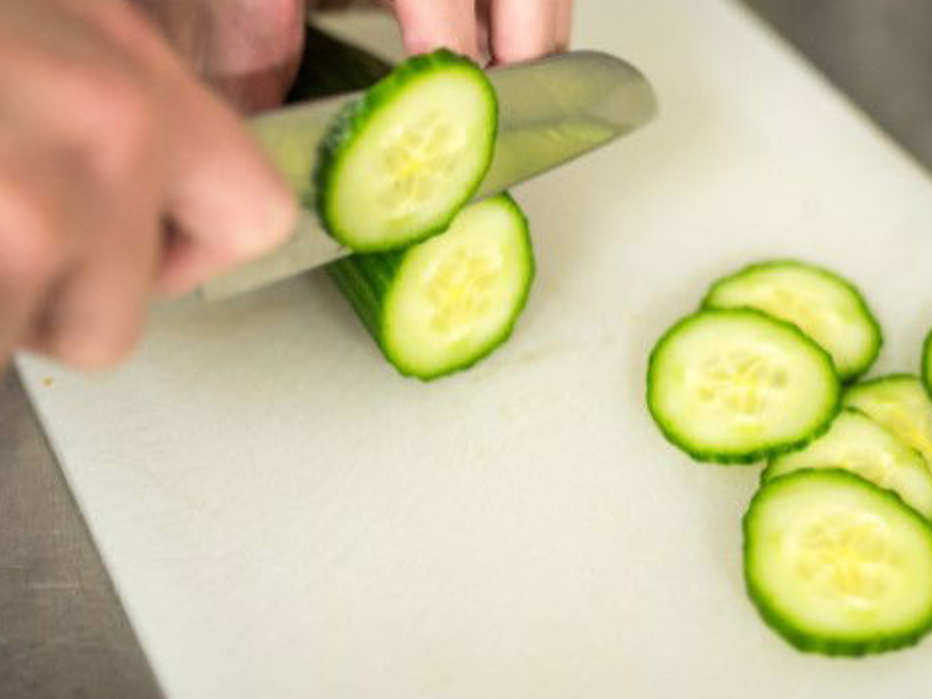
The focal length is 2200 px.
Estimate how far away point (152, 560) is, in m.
0.502
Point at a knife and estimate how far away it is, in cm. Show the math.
Pixel: (520, 152)
Opposite edges: (202, 287), (644, 76)
Size in the image = sqrt((644 - 202)**2 + (287 - 76)**2) = 490 px
Physical size ~ 11.9 cm
Distance = focal length * physical size / size in the image = 2200 * 11.9 / 490 = 53.4 cm
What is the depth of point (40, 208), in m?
0.374
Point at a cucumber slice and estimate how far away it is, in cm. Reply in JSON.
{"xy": [843, 564], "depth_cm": 48.2}
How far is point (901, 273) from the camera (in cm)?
57.6
